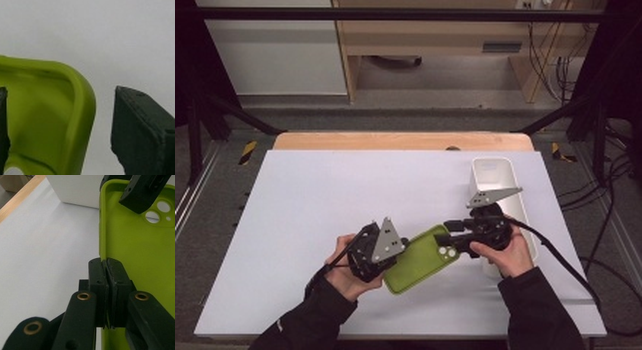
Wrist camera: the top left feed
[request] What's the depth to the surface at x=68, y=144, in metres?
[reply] Approximately 0.09 m.
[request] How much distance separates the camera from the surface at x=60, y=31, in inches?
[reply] Approximately 12 in.
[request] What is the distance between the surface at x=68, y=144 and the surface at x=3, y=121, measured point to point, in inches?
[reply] Approximately 1 in.
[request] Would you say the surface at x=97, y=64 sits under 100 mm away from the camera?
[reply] No.
